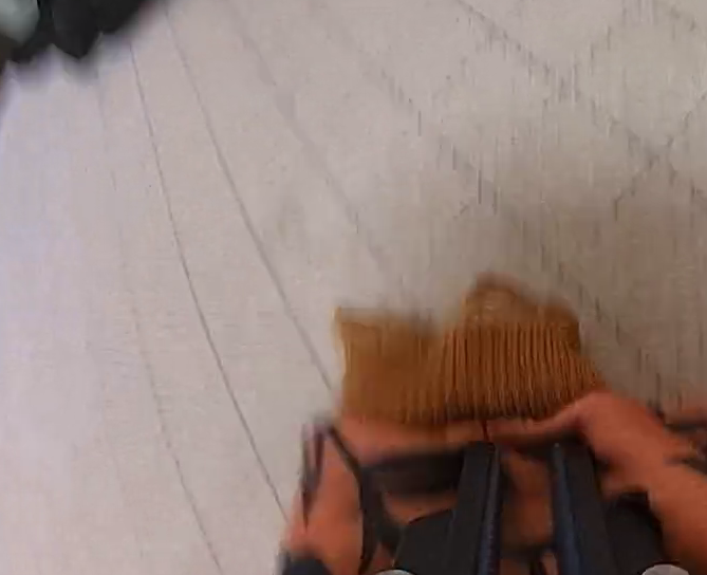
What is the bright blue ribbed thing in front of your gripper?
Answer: It's mustard brown, not blue.
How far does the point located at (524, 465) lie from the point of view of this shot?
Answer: Around 11.1 cm.
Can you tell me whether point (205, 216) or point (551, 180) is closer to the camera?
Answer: Looks like point (551, 180).
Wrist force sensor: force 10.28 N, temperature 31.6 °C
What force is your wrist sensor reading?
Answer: My wrist sensor is reading a force of 10.28 N.
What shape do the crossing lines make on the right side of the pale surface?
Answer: Diamonds
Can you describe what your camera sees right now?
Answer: You are looking at a pale surface with thin dark lines, some of them crossing on the right. A ribbed, mustard-brown item is just ahead of the orange and black gripper at the bottom. The view is blurry, and something dark is partly visible in the top left corner.
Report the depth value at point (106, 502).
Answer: Looks like 22.5 cm.
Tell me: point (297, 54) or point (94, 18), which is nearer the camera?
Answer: The closer one is point (297, 54).
